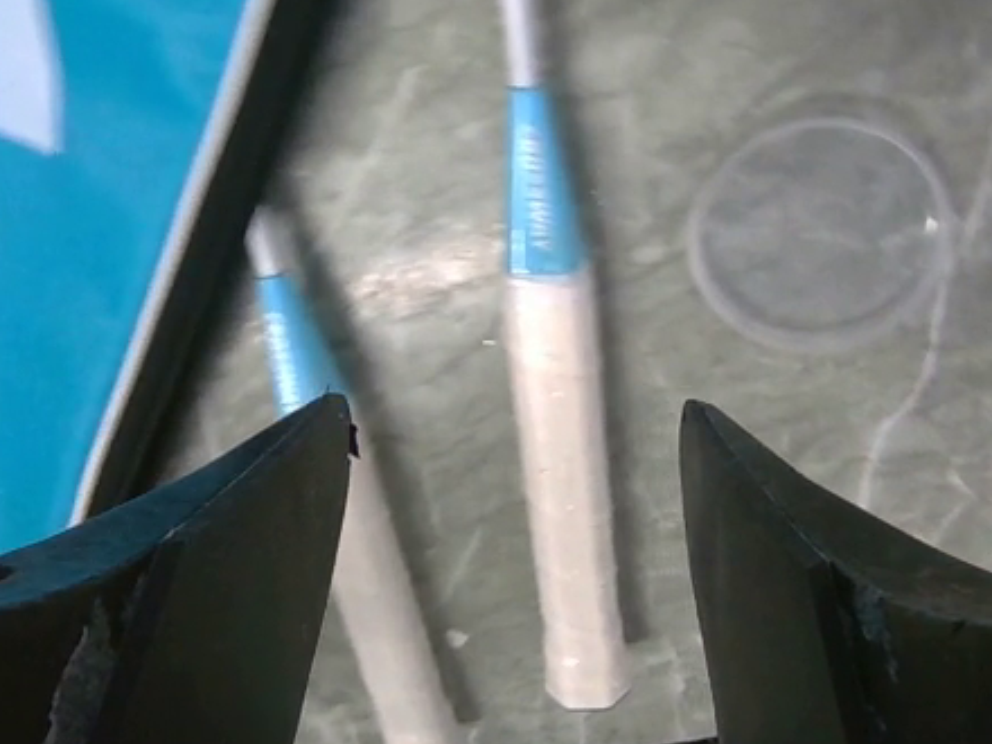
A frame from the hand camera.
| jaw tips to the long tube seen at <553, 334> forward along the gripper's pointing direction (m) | 0.07 |
